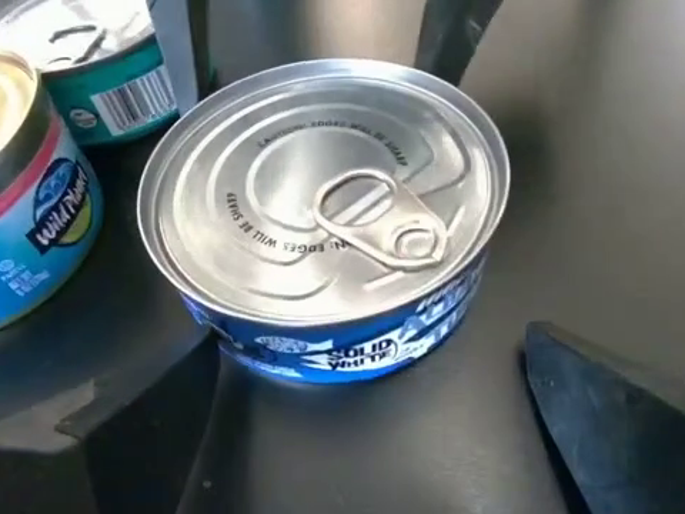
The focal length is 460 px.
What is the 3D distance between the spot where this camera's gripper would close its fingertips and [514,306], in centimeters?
3.5

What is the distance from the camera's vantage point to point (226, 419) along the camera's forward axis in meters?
0.102

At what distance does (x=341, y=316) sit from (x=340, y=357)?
0.045 ft

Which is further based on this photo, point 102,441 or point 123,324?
point 123,324

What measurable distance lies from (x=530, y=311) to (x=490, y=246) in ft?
0.067

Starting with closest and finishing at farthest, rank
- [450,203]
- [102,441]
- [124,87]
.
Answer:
[102,441] < [450,203] < [124,87]

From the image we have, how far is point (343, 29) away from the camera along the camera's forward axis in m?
0.190

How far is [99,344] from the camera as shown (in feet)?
0.375

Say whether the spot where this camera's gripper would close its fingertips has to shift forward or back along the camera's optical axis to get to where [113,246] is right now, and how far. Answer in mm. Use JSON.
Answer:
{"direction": "forward", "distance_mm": 25}

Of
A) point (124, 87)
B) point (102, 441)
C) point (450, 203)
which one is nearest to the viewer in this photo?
point (102, 441)

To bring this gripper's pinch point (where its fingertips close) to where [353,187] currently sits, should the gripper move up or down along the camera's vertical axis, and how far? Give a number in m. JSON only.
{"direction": "up", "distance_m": 0.035}

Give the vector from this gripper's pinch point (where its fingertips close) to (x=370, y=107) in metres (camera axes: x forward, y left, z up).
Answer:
(0.000, 0.001, 0.055)

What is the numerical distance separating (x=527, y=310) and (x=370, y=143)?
2.13 inches

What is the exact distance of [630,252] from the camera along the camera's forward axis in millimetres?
118

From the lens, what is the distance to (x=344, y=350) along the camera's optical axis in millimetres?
92

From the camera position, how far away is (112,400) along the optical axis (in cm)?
6.7

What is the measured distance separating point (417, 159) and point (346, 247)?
27mm

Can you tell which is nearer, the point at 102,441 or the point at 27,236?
the point at 102,441

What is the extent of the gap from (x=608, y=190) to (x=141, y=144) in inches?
5.88

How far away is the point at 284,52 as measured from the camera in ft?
0.606

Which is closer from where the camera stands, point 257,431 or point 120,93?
point 257,431

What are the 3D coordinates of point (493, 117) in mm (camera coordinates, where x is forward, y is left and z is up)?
(151, -49, 45)

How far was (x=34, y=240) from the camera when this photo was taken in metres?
0.116

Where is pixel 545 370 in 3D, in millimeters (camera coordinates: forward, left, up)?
(98, -43, -24)

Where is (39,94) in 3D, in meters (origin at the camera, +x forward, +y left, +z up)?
(0.115, 0.077, 0.041)

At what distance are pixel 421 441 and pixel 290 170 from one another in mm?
64

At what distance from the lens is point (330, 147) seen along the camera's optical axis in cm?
10.5
